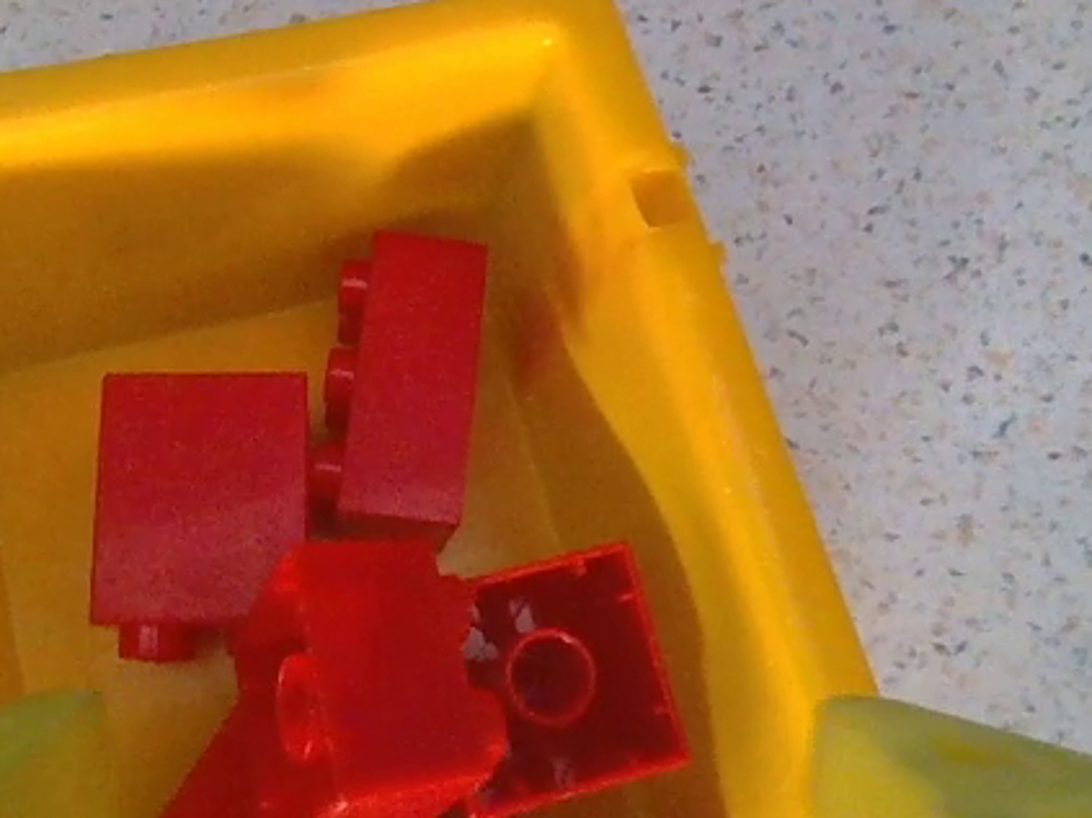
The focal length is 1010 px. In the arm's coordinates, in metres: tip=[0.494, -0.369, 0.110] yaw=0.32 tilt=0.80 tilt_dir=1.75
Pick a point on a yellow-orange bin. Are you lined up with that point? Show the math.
Yellow-orange bin: pixel (135, 96)
Where the gripper would land if lowered straight down: (428, 738)
Gap right in the picture ≈ -0.039 m
Gap up in the picture ≈ 0.073 m
Picture right, in the arm's axes = (cos(yaw), sin(yaw)) = (cos(0.32), sin(0.32)) = (0.949, 0.315)
Picture up, in the arm's axes = (-sin(yaw), cos(yaw)) = (-0.315, 0.949)
Move = gap right · picture right + gap up · picture up = -0.039 · (0.949, 0.315) + 0.073 · (-0.315, 0.949) = (-0.060, 0.057) m
Goal = tip + move = (0.494, -0.369) + (-0.060, 0.057) = (0.434, -0.312) m
Length of the move = √((-0.060)² + 0.057²) = 0.083 m
Lined up (within 0.02 m)? 0.083 ≥ 0.02, so no
